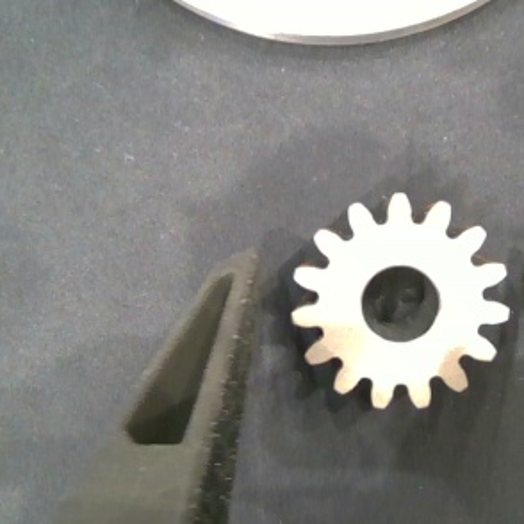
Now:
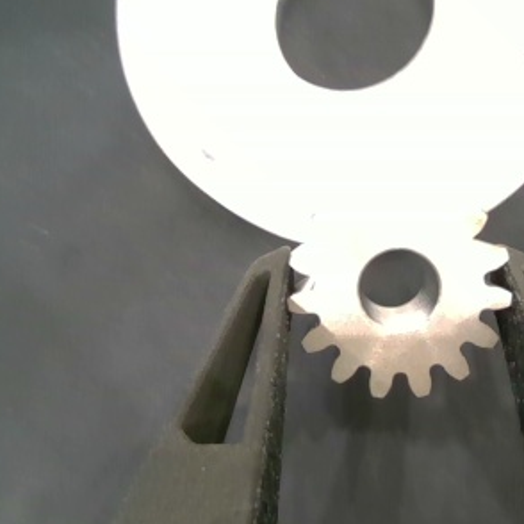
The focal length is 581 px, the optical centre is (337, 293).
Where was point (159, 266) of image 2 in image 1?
[54, 61]
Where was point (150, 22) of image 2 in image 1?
out of view
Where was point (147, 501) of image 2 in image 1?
on the gripper
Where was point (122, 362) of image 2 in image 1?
[8, 195]
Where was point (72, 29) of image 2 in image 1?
out of view
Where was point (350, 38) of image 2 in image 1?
out of view
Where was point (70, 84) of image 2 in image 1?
out of view
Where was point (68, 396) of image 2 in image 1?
out of view
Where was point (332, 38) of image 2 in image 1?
out of view
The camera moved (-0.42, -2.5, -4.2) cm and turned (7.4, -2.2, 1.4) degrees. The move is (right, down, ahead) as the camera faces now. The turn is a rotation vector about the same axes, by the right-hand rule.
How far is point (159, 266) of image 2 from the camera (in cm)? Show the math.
Match in image 1: (54, 61)
Lens distortion: small
With the camera's turn undone = (54, 61) rotated by (-7.4, 2.2, -1.4) degrees = (87, 154)
Disparity in y = 154 − 266 = -112 px
Pixels from centre = 154 − 293 = -139 px
Depth = (focal length × move down − pixels from centre × move ahead) ÷ disparity = (581 × (-2.5) − (-139) × (-4.2)) ÷ (-112) = (-1452.5 − 583.8) ÷ (-112) = -2036.3 ÷ (-112) = 18.2 cm
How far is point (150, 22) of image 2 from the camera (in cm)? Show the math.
Match in image 1: out of view, so can't triangulate
Estimated depth ≈ 17.5 cm
